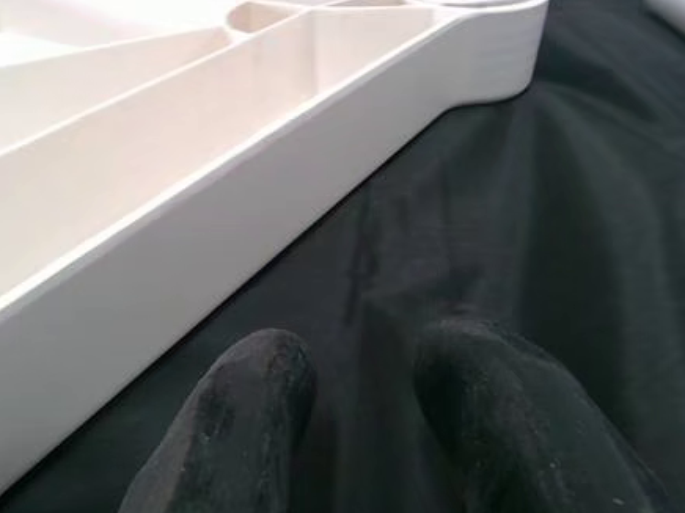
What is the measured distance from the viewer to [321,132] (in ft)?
0.466

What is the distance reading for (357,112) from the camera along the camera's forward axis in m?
0.151

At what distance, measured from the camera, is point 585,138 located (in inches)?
8.23

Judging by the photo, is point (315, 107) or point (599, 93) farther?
point (599, 93)

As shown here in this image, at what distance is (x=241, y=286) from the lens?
0.137 metres

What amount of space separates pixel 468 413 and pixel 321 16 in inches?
6.78

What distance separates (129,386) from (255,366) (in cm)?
4.9

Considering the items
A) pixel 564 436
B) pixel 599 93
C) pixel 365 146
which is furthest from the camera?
pixel 599 93

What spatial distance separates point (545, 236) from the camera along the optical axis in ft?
0.540

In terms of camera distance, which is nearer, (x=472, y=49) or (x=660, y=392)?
(x=660, y=392)

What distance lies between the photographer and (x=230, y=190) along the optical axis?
123mm

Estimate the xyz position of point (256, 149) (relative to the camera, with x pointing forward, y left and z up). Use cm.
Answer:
(12.4, 1.7, 2.1)

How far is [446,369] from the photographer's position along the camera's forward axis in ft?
0.275

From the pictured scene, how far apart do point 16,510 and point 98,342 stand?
32mm

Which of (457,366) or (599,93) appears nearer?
(457,366)

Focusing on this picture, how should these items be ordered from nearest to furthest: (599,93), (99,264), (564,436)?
(564,436), (99,264), (599,93)

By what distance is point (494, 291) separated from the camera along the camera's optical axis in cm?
14.9

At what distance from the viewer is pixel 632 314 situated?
137 mm

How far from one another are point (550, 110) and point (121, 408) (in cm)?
18.1

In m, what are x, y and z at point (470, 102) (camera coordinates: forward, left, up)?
(0.224, -0.045, 0.053)

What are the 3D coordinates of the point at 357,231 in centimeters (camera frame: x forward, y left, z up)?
(15.3, -0.4, 0.6)

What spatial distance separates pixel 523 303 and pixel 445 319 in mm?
18

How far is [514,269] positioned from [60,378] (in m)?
0.104
